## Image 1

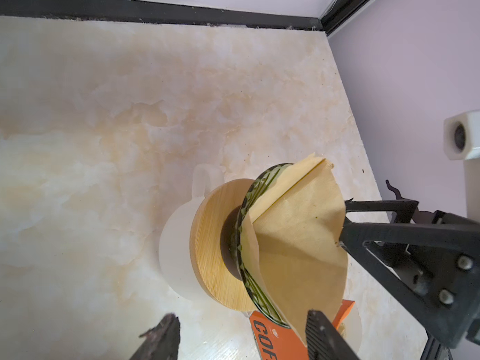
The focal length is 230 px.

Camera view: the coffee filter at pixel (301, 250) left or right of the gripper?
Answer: right
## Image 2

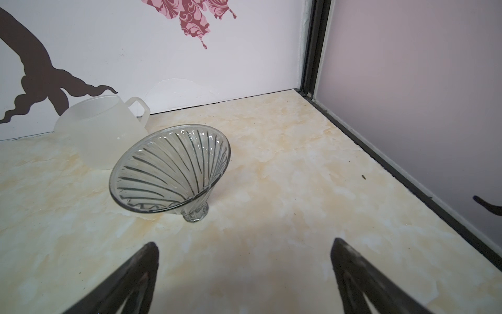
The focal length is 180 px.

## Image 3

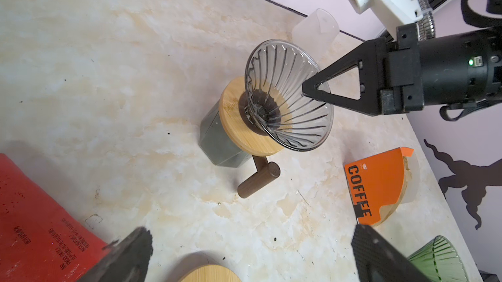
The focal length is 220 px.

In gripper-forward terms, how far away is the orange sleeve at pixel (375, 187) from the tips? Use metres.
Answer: 0.240 m
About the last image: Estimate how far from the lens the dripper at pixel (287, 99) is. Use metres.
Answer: 0.261 m
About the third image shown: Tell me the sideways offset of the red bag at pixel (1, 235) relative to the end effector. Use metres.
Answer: 0.187 m left
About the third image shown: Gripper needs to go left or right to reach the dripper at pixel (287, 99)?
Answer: right
